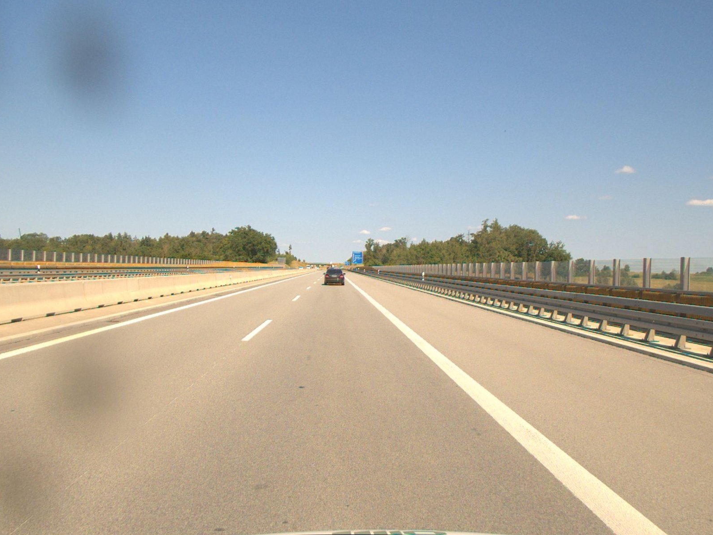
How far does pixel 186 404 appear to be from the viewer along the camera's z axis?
27.0ft

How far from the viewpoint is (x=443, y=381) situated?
9882 millimetres

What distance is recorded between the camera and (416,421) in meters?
7.30

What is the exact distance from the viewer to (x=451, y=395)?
882 cm

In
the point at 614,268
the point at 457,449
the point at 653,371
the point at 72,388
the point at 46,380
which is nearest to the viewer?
the point at 457,449

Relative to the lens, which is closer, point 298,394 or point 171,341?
point 298,394

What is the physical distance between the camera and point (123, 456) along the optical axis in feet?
19.4

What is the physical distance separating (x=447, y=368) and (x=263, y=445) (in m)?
5.38

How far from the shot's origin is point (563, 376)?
1035cm

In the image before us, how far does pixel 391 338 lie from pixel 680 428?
9.08m

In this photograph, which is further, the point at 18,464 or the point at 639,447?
the point at 639,447

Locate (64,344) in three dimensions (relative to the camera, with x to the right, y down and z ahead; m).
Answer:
(-5.84, 1.46, 14.35)

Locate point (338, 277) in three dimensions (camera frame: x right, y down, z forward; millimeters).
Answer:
(-1500, 754, 59811)

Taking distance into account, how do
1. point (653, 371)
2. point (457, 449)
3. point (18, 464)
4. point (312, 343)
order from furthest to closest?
point (312, 343)
point (653, 371)
point (457, 449)
point (18, 464)

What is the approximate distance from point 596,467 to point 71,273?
5753 centimetres

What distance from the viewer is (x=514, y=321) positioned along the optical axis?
67.6ft

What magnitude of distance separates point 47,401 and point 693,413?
7.20 metres

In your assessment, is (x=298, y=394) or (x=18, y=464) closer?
(x=18, y=464)

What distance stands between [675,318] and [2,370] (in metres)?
11.7

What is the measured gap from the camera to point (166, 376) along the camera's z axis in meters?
10.2

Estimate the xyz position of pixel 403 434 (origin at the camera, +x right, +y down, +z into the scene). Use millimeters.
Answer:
(437, 1495, 6747)

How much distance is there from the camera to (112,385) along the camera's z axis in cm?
935

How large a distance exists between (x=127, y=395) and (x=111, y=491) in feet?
12.6
